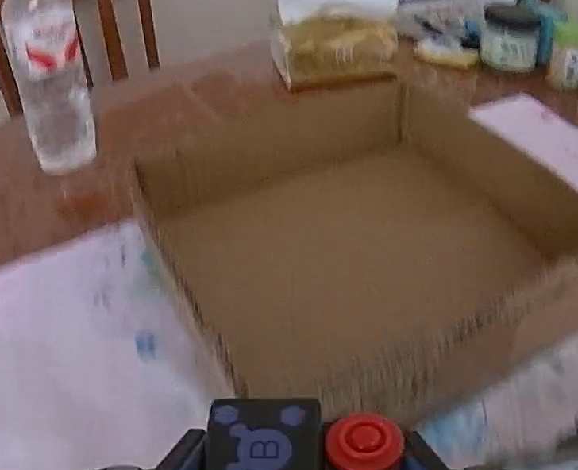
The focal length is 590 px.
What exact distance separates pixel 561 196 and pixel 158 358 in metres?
0.282

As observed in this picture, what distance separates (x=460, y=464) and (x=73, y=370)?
24.1cm

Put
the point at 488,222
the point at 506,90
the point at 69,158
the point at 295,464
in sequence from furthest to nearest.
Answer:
the point at 506,90, the point at 69,158, the point at 488,222, the point at 295,464

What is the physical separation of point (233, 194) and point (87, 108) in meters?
0.186

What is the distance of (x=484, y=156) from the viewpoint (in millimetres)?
428

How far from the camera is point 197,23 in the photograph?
1376 millimetres

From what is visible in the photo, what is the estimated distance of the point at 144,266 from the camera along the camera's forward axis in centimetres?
42.7

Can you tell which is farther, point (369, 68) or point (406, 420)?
point (369, 68)

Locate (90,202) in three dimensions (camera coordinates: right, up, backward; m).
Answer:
(-0.174, 0.032, -0.501)

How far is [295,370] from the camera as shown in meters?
0.330

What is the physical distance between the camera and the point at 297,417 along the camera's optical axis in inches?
5.35

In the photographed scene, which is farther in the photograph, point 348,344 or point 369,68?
point 369,68

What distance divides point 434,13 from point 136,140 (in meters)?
0.489

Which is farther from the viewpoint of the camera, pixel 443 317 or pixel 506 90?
pixel 506 90

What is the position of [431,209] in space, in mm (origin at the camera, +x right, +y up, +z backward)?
(109, 21, -447)

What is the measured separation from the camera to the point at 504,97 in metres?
0.629

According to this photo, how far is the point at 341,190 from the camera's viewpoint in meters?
0.471

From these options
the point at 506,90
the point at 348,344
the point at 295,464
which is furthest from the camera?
the point at 506,90

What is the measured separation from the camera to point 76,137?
53.7 cm

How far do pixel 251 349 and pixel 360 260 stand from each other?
0.107 meters

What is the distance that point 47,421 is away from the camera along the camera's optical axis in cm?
32.0

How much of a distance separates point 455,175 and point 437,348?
23.8cm

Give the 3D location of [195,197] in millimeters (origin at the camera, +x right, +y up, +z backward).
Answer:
(-72, 30, -456)
